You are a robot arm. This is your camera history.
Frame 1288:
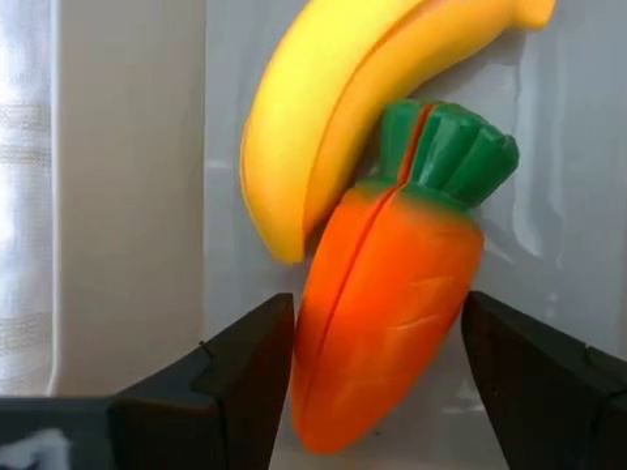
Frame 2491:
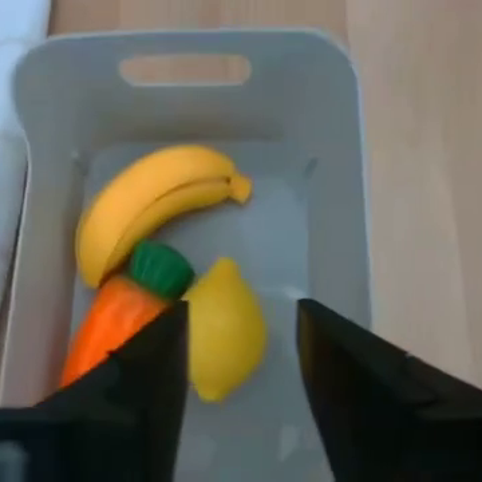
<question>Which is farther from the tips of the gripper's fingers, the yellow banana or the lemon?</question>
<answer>the yellow banana</answer>
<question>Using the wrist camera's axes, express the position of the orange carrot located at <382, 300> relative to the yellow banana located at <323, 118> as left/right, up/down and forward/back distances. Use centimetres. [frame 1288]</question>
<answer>right 1.2 cm / down 4.0 cm / back 0.8 cm</answer>
